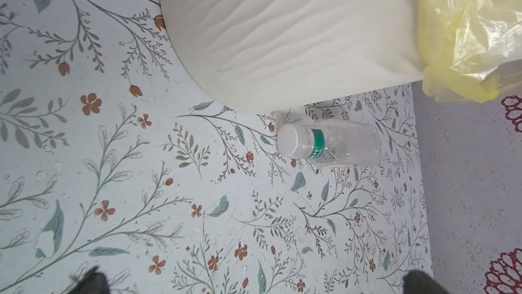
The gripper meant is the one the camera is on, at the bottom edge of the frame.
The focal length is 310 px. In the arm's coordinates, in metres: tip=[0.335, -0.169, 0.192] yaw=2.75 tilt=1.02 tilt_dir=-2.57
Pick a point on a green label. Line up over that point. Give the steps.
Green label: at (316, 132)
Spot straight below the gripper: (76, 251)
Error right in the picture ~ 0.239 m
Error up in the picture ~ 0.117 m
Picture right, in the arm's axes = (cos(yaw), sin(yaw)) = (cos(2.75), sin(2.75)) = (-0.924, 0.382)
Picture up, in the arm's axes = (-sin(yaw), cos(yaw)) = (-0.382, -0.924)
Move = error right * picture right + error up * picture up = 0.239 * (-0.924, 0.382) + 0.117 * (-0.382, -0.924) = (-0.266, -0.017) m
Goal = tip + move = (0.335, -0.169) + (-0.266, -0.017) = (0.069, -0.186) m
Distance to move = sqrt((-0.266)**2 + (-0.017)**2) = 0.267 m
Lined up already (within 0.02 m)? 0.267 >= 0.02, so no
